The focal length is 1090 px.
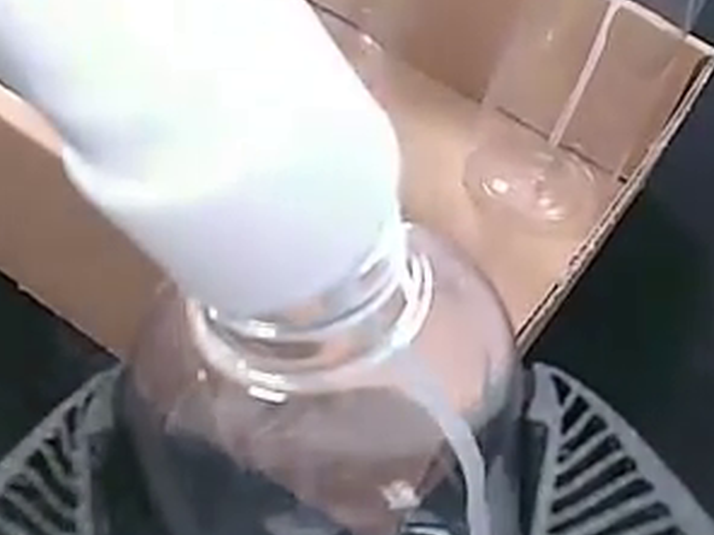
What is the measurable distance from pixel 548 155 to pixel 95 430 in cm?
19.3

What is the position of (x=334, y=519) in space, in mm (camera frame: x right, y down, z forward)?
(-2, 26, 114)

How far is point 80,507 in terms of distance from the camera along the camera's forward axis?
10.4 cm

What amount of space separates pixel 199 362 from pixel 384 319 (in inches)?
0.77

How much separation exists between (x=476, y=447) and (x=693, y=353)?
17.6 cm

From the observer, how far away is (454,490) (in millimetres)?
114

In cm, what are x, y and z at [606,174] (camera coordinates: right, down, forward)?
(6.6, -2.5, 28.7)

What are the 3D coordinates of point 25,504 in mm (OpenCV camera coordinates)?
(-31, 22, 103)

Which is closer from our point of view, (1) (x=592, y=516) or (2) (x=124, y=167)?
(2) (x=124, y=167)

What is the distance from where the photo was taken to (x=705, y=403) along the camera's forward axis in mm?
264

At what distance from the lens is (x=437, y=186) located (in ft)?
0.971

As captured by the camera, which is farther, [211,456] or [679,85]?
[679,85]

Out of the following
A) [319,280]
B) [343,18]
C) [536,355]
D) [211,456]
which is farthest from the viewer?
[343,18]

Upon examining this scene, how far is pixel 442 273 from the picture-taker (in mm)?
112

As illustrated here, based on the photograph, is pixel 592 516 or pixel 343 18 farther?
pixel 343 18

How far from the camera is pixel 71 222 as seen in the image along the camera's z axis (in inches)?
8.66

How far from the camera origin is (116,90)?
0.239ft

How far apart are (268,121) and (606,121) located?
206 mm

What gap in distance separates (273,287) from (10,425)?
0.512 feet

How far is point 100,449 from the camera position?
113 mm

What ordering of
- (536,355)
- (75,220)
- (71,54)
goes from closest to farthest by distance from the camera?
(71,54)
(75,220)
(536,355)

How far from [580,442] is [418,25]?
22.1cm

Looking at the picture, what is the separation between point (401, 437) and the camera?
0.109 m
